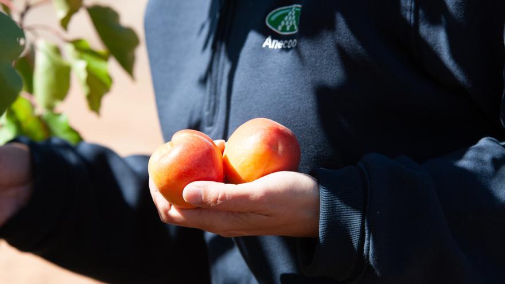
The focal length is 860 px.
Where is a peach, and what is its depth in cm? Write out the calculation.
Pixel: (259, 151)
Opposite edges: (222, 164), (296, 139)
Span in the image = sqrt((296 - 222)**2 + (164 - 139)**2) = 78 px
True span ~ 6.6 cm
Distance from the camera = focal length * true span / span in the image = 860 * 6.6 / 78 = 72.8 cm
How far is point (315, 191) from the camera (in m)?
0.707
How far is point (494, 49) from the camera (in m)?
0.736
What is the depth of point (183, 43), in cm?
90.8
